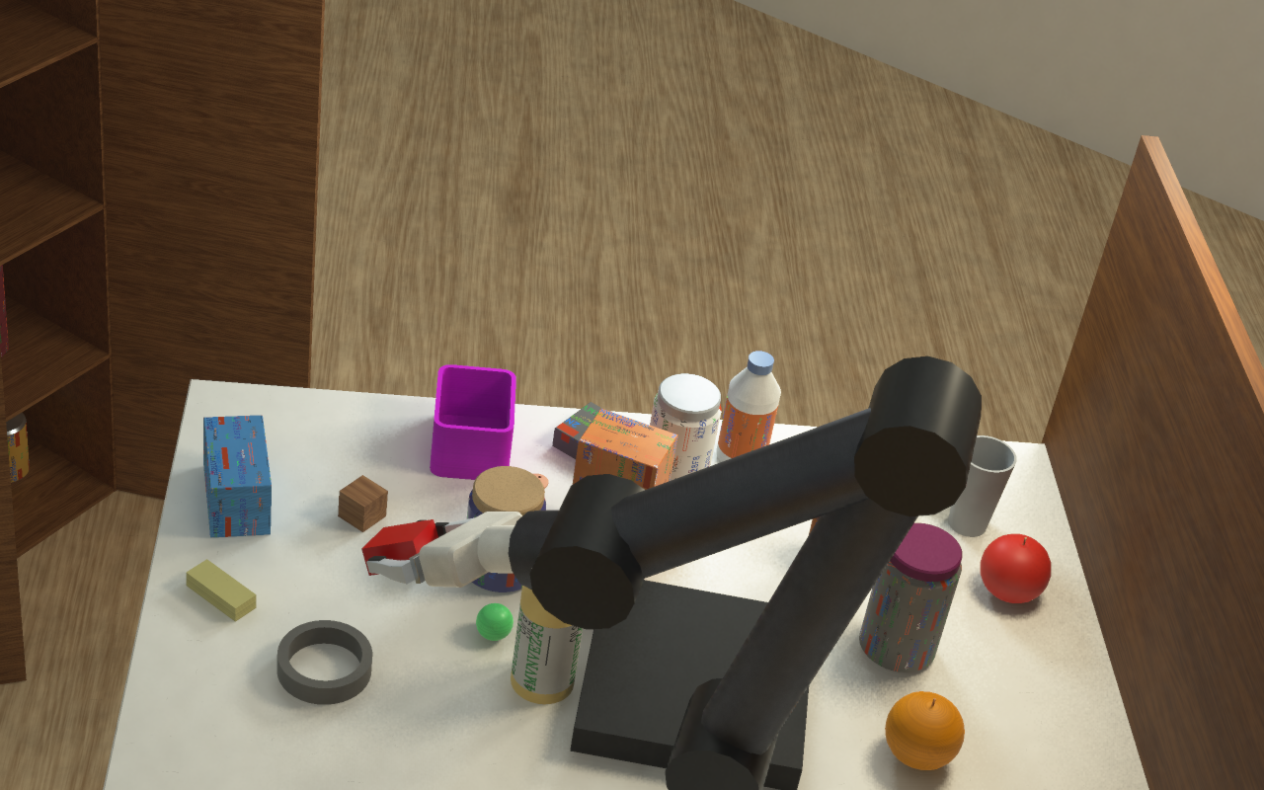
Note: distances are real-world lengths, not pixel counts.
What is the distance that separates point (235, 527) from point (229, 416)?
21.0 cm

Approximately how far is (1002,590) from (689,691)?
0.411 m

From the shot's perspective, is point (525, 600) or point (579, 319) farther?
point (579, 319)

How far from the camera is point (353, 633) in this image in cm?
213.8

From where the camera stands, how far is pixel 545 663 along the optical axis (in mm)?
2089

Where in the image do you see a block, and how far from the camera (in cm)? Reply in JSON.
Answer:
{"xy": [400, 541], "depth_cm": 181.6}

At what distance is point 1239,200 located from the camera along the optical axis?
458.1cm

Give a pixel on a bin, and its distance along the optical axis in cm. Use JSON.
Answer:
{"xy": [472, 421], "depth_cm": 246.8}

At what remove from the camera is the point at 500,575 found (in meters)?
2.224

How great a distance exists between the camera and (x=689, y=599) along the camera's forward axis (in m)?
2.226

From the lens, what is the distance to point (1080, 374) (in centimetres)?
246.2

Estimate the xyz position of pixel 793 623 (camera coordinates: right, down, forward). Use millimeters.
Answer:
(136, 193, 1732)

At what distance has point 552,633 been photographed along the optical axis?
2063 millimetres

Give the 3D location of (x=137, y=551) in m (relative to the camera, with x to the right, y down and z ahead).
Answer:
(-0.796, 0.252, 3.307)

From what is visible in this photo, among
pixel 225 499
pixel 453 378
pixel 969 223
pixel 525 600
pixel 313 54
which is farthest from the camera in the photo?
pixel 969 223

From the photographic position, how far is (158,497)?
340.5 cm

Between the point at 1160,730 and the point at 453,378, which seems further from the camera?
the point at 453,378

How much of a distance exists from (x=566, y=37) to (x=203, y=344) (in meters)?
1.874

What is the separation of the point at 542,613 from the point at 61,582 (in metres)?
1.435
